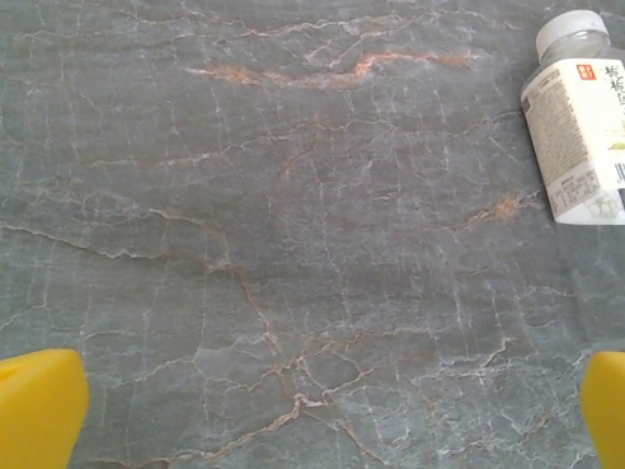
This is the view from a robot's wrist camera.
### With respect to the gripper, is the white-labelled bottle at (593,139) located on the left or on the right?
Right.

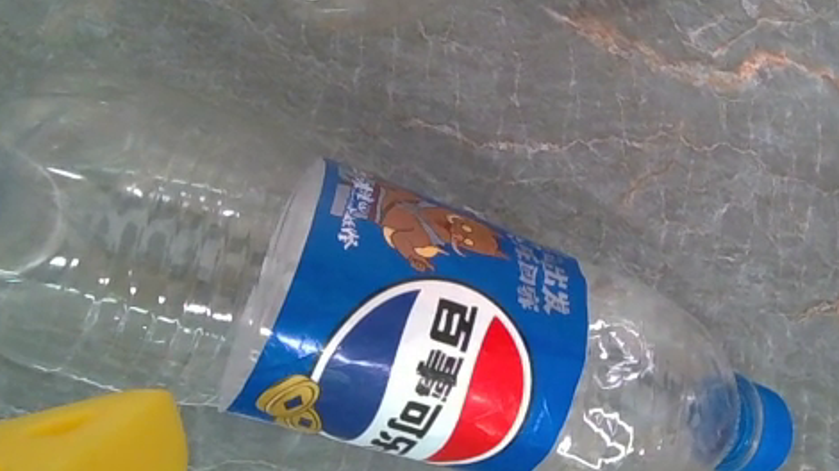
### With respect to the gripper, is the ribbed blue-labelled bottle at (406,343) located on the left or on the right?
Left.

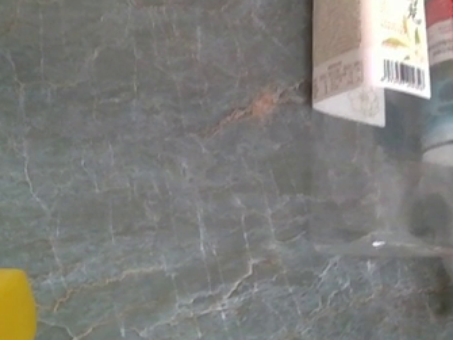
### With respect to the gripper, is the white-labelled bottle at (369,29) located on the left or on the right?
Right.

